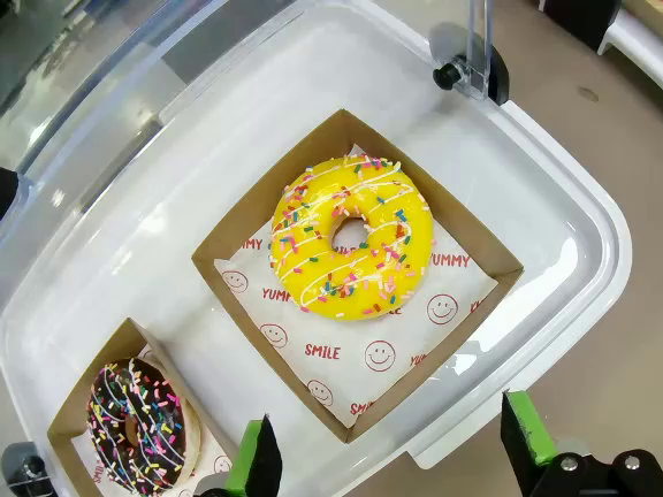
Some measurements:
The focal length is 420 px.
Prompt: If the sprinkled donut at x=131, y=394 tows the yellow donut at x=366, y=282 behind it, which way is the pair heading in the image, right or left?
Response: Left

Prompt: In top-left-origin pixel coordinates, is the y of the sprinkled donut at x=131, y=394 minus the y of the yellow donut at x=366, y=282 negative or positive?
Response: Positive

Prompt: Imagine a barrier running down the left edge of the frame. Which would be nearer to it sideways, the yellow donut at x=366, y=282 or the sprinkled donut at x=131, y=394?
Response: The sprinkled donut

